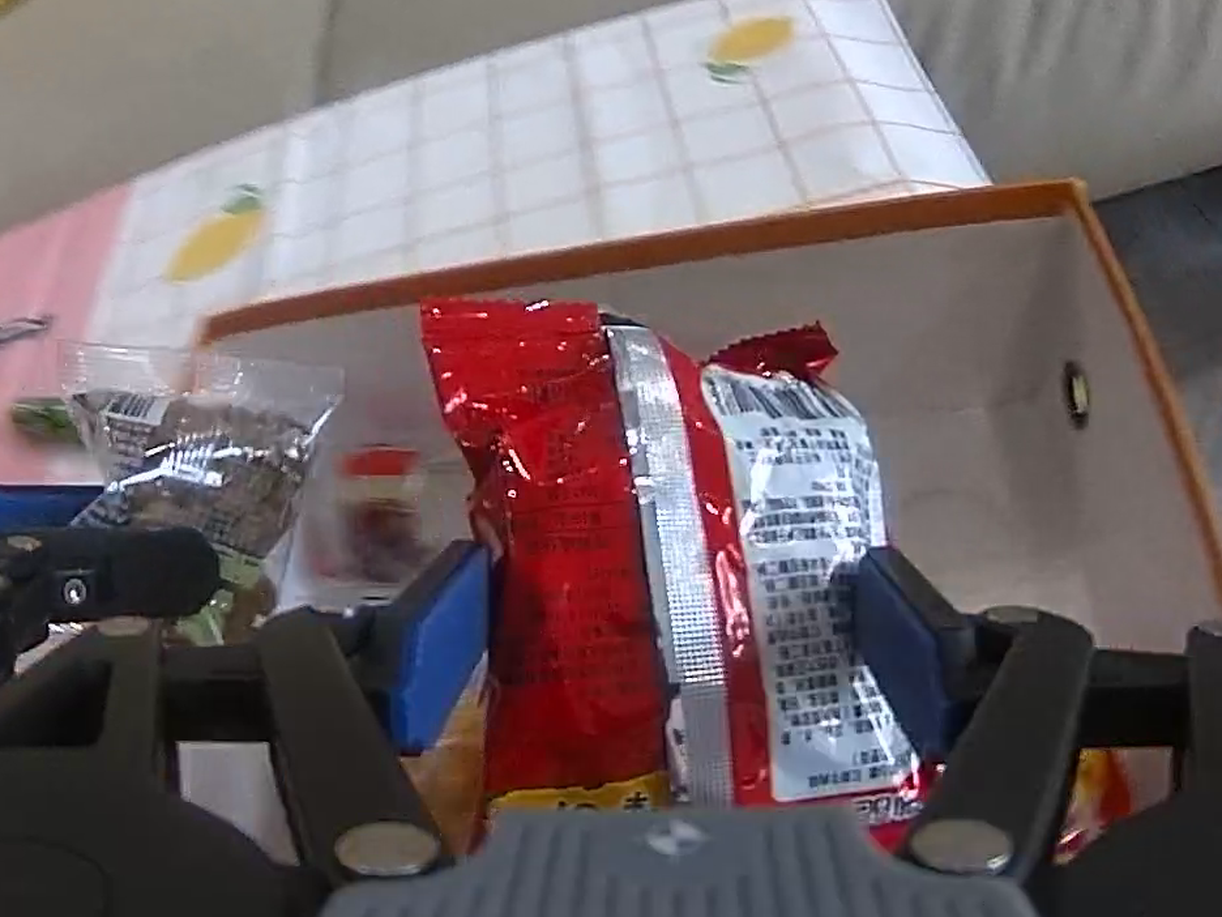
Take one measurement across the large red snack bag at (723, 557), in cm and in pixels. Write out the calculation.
Physical size: about 5.5 cm
Opposite edges: (498, 587), (884, 536)
Size in pixels = sqrt((884 - 498)^2 + (587 - 536)^2) = 389 px
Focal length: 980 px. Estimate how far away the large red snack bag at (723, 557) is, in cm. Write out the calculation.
Distance from the camera = focal length * physical size / size in pixels = 980 * 5.5 / 389 = 13.9 cm
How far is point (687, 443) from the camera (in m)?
0.136
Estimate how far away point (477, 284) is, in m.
0.301
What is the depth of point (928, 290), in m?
0.308
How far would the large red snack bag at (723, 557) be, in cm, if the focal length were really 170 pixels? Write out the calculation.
Distance from the camera = focal length * physical size / size in pixels = 170 * 5.5 / 389 = 2.4 cm
